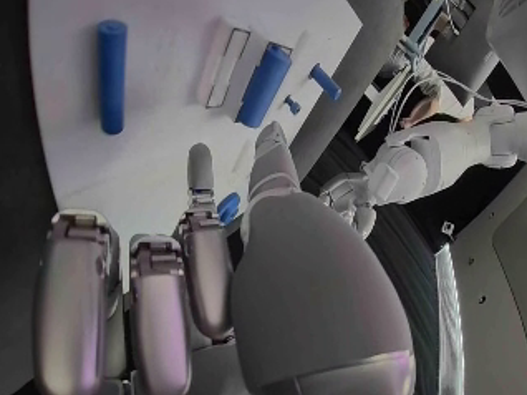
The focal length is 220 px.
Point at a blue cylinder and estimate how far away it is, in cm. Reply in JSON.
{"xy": [113, 34], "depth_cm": 7.6}
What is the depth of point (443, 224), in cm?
226.3
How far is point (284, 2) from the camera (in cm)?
14.9
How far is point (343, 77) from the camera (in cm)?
38.7
